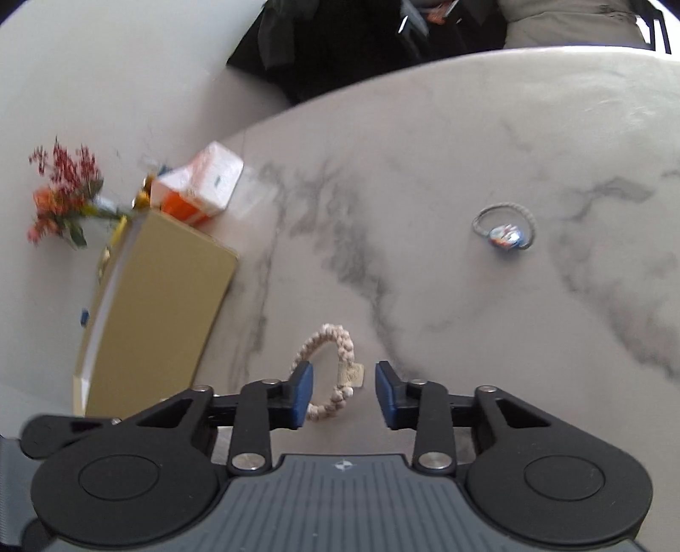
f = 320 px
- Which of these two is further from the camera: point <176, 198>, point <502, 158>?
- point <176, 198>
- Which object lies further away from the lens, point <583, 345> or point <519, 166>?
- point <519, 166>
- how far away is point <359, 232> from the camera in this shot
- approx. 23.9 cm
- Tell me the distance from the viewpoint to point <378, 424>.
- approx. 17.1 cm
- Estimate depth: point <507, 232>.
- approx. 15.5 cm
